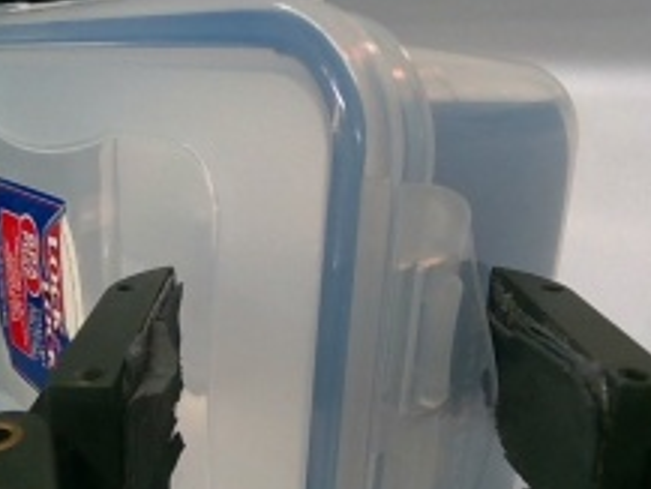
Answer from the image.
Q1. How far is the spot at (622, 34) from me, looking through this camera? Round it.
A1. 9 in.

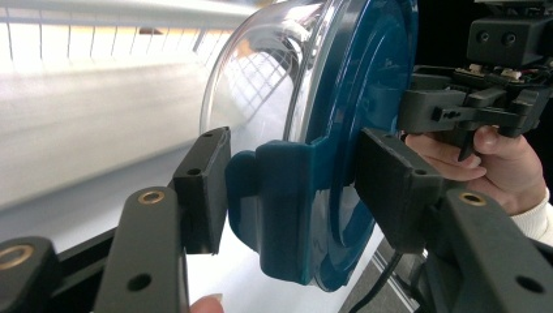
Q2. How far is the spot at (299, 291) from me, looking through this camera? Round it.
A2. 14 in.

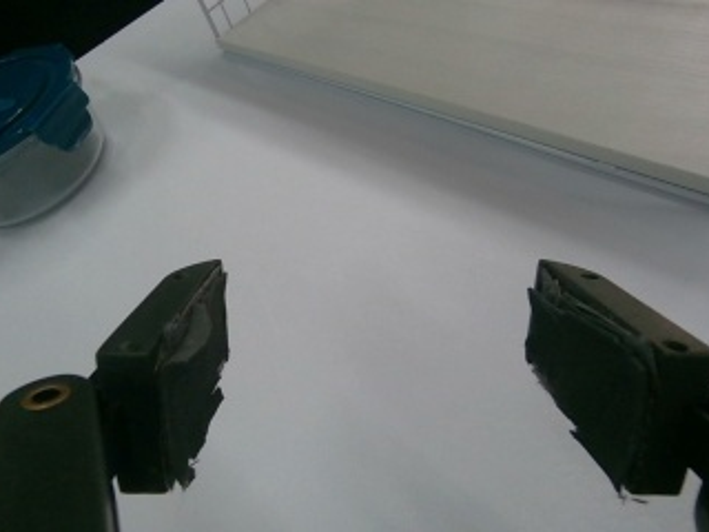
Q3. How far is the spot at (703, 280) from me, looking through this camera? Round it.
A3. 8 in.

